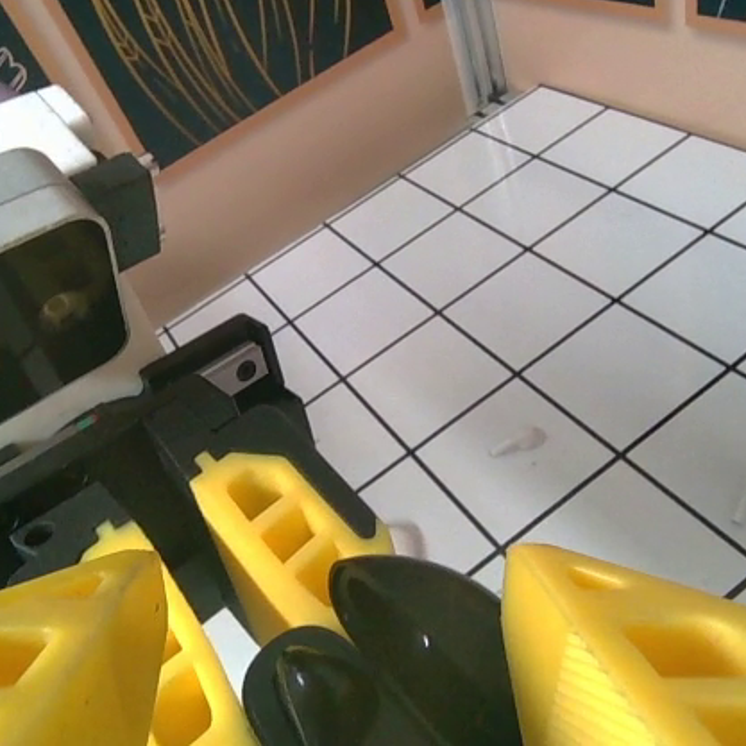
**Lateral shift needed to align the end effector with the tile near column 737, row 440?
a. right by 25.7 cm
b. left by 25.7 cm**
a. right by 25.7 cm

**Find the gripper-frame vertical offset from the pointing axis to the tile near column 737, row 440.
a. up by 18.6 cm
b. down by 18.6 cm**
b. down by 18.6 cm

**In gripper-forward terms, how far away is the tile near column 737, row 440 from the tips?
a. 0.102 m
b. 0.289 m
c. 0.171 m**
b. 0.289 m

